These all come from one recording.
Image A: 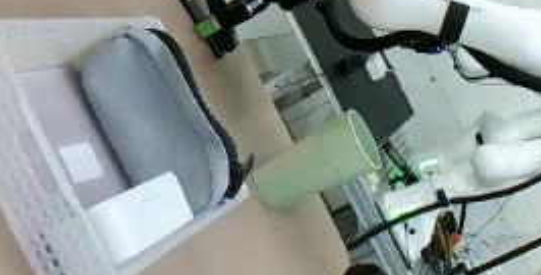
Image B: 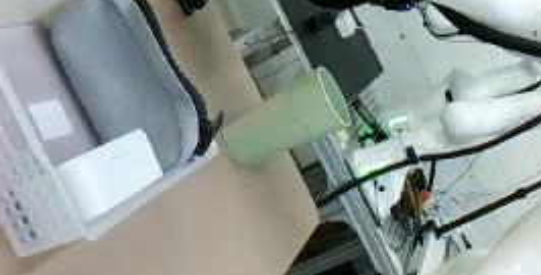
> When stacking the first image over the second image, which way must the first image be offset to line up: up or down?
up
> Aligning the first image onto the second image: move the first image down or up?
up
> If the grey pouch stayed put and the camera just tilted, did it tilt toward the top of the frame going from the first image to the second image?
no
